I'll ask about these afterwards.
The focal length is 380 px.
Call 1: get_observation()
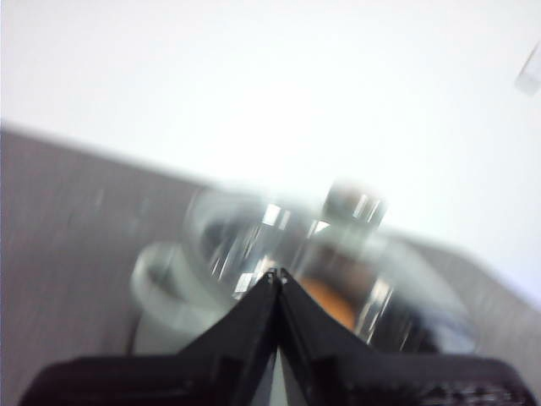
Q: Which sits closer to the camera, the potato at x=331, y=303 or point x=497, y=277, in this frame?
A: the potato at x=331, y=303
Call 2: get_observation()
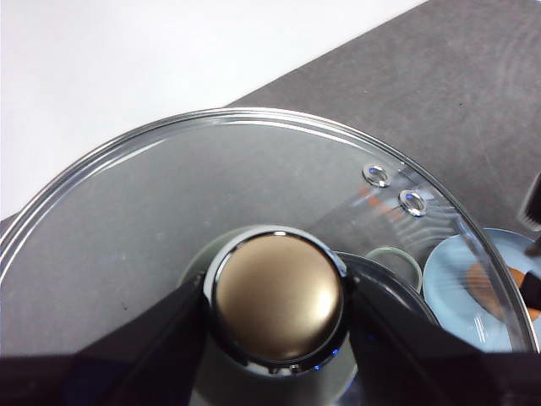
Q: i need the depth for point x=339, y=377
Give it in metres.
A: 0.121 meters
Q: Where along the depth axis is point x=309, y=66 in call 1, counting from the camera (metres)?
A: 0.797 meters
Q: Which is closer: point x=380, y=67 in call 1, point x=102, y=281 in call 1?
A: point x=102, y=281 in call 1
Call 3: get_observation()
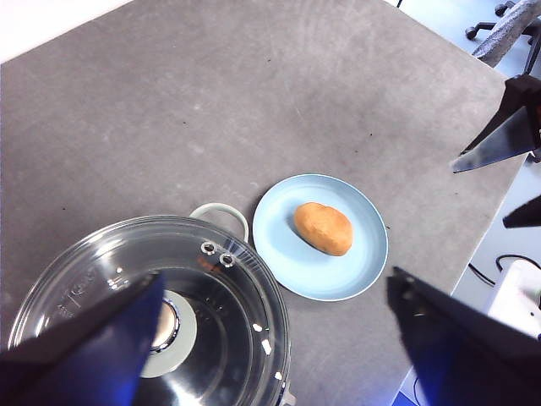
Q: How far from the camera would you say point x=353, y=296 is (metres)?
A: 0.519 meters
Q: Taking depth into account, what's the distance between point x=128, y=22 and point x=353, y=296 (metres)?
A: 0.654 meters
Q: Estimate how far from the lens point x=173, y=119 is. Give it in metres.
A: 0.647 meters
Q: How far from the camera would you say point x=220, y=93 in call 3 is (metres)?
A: 0.692 meters
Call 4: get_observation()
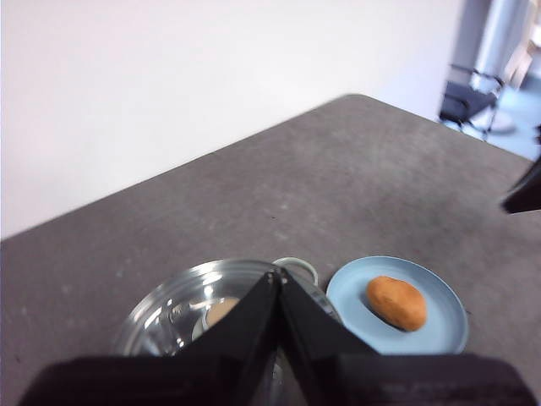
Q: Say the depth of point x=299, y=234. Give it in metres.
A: 0.730 meters
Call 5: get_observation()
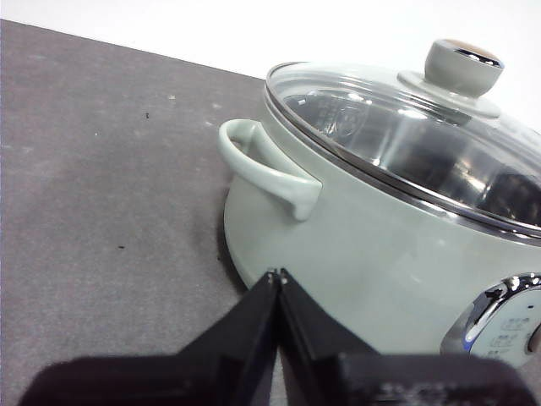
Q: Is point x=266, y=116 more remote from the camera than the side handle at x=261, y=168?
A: yes
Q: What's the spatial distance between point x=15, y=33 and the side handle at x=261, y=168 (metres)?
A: 0.603 meters
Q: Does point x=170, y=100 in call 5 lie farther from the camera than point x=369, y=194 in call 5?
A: yes
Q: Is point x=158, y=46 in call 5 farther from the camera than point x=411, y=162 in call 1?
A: no
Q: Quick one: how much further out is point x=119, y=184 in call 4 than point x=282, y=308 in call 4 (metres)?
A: 0.737 meters
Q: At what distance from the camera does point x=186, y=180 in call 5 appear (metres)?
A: 0.388 meters
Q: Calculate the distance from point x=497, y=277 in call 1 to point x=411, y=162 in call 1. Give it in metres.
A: 0.394 meters
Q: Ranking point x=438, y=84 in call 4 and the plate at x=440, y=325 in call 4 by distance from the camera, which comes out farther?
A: point x=438, y=84 in call 4
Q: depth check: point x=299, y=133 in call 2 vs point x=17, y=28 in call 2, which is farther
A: point x=17, y=28 in call 2
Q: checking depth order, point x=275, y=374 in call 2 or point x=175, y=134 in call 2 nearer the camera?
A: point x=275, y=374 in call 2
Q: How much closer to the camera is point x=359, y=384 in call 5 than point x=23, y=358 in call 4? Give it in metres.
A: 0.484 meters
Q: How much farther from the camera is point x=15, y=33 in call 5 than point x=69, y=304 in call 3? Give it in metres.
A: 0.220 meters
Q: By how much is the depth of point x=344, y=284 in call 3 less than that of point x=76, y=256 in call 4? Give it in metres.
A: 0.144 meters
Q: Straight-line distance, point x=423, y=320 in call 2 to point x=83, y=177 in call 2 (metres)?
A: 0.145 meters
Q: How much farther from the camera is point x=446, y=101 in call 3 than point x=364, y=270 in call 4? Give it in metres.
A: 0.130 meters
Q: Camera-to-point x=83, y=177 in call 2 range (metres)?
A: 0.166 meters
